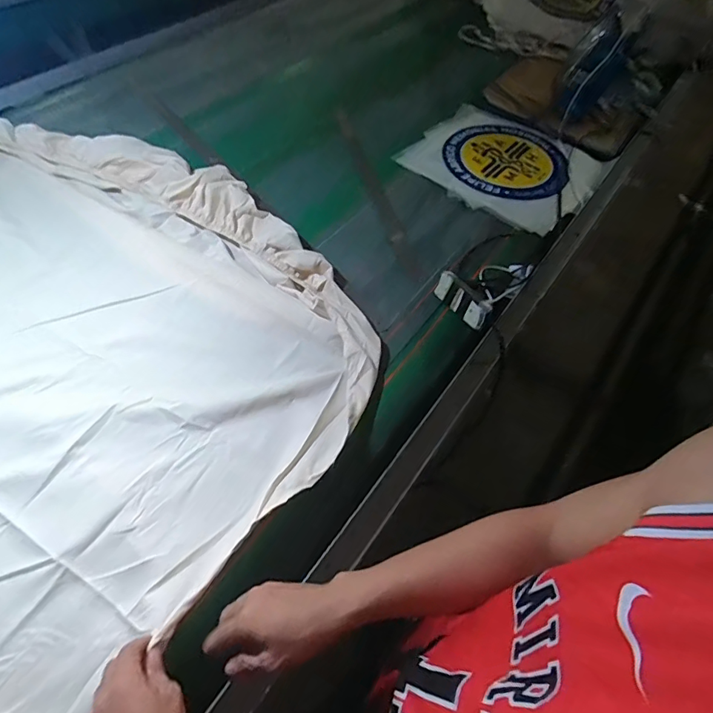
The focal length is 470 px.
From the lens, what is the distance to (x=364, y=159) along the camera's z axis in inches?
40.79

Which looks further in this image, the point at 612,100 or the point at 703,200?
the point at 703,200

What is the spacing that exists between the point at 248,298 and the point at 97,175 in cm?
46.7

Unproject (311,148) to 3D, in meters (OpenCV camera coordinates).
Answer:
(-0.124, -0.565, 1.303)

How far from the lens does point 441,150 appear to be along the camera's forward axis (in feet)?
3.641

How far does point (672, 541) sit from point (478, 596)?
0.237 m

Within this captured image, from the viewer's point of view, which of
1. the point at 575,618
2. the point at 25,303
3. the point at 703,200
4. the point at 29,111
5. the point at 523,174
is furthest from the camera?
the point at 703,200

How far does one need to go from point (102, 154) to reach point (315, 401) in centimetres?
71.6

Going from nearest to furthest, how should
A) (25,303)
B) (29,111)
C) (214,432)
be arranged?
1. (214,432)
2. (25,303)
3. (29,111)

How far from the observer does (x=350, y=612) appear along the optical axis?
0.449 metres

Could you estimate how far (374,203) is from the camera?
992 mm

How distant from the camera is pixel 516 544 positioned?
1.448 ft

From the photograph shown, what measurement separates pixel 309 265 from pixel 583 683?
2.280 feet

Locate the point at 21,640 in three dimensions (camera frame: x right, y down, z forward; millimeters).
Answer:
(-372, 316, 520)

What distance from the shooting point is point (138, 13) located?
4.483 feet

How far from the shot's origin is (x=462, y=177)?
1.069m

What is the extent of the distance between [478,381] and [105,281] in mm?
671

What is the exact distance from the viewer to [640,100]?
1348 millimetres

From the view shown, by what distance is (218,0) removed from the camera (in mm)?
1235

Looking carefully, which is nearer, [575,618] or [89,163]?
[575,618]

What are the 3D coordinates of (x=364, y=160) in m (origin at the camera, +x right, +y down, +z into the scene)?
(0.017, -0.425, 1.038)

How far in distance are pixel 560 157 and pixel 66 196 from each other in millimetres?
1076

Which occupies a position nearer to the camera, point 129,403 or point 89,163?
point 129,403
